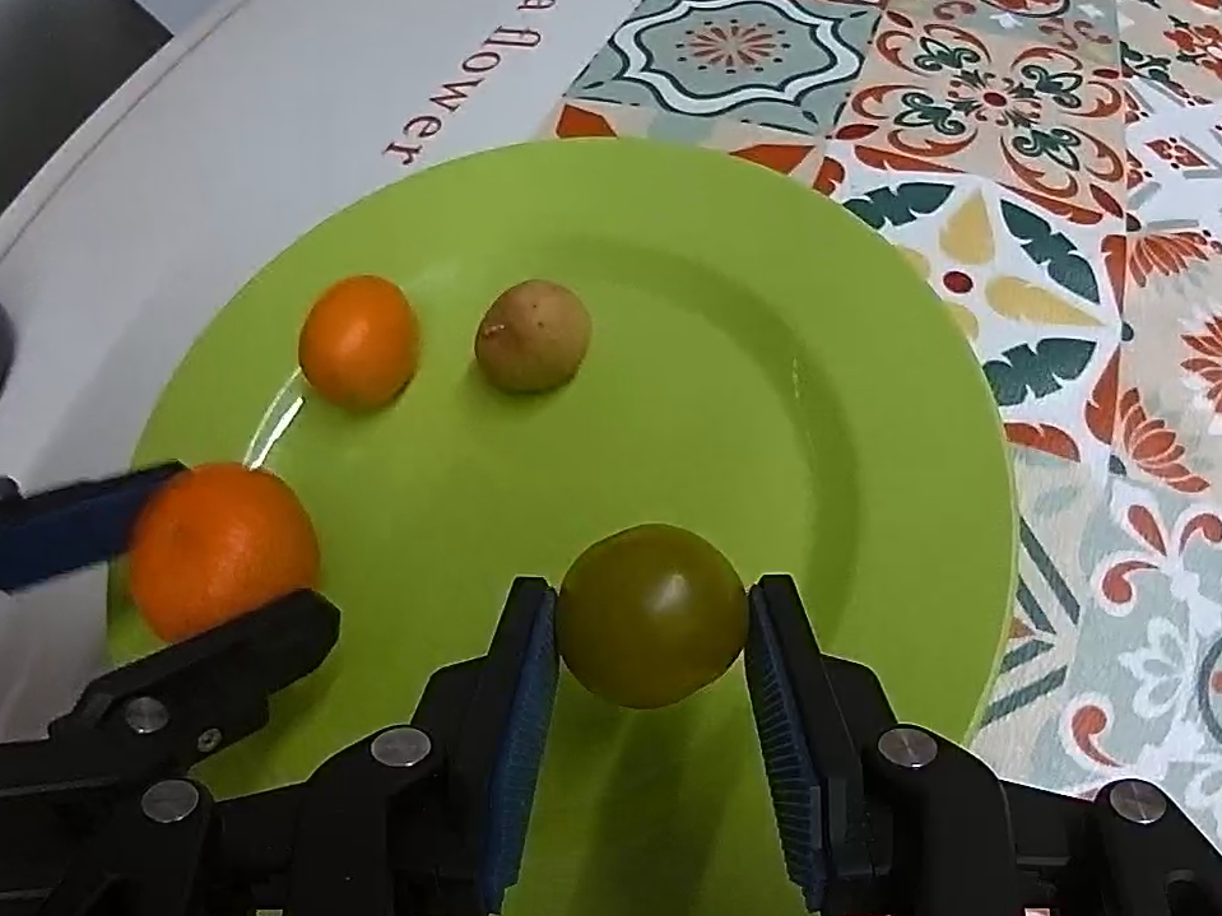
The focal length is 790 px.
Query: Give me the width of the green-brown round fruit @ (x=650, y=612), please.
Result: 2.8 cm
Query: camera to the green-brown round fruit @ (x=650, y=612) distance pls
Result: 10.7 cm
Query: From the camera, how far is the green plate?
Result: 18.5 cm
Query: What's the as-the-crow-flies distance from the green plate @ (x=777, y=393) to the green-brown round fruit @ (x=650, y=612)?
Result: 8.9 cm
